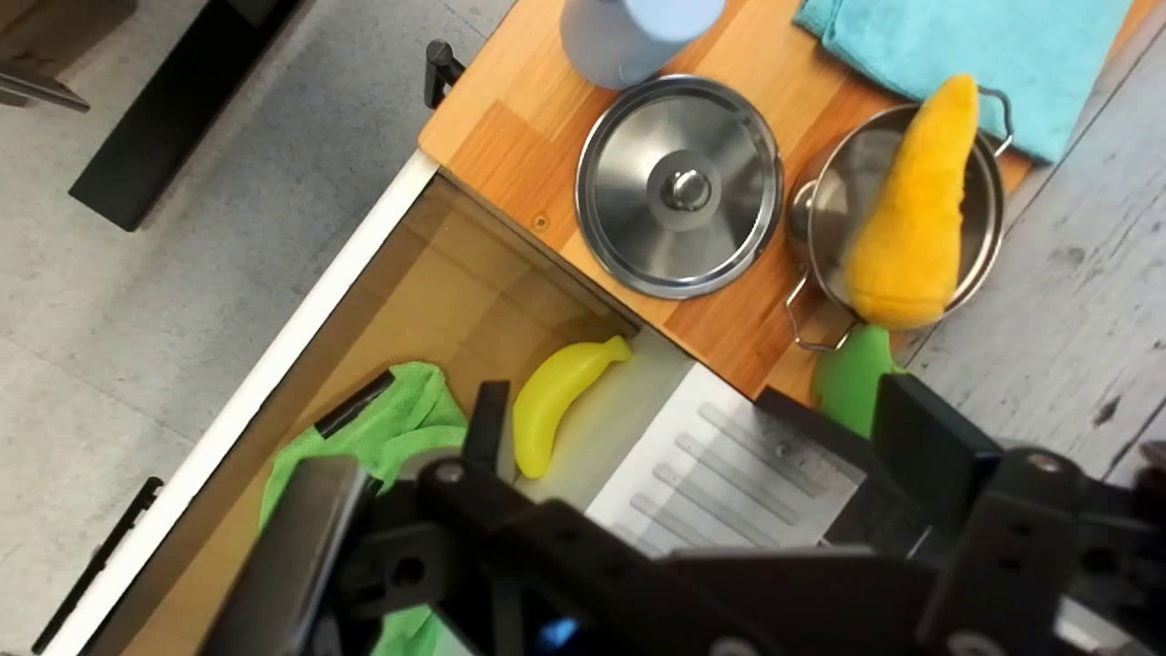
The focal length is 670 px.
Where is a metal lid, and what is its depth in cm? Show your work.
Location: (678, 183)
Edge pixels: (657, 295), (700, 78)
Span in pixels = √((700 - 657)² + (295 - 78)²) = 221 px
Real span ≈ 9.6 cm
Depth = focal length × real span / span in pixels = 670 × 9.6 / 221 = 29.1 cm
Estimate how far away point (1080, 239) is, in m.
0.292
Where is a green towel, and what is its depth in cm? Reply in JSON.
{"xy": [411, 422], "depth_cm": 36.9}
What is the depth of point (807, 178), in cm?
30.6
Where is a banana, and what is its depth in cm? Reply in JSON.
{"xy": [572, 367], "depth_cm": 38.3}
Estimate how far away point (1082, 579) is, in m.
0.113
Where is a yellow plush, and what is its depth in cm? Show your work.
Location: (905, 251)
Edge pixels: (894, 329), (922, 104)
Span in pixels = √((922 - 894)² + (329 - 104)²) = 227 px
Real span ≈ 9.9 cm
Depth = focal length × real span / span in pixels = 670 × 9.9 / 227 = 29.2 cm
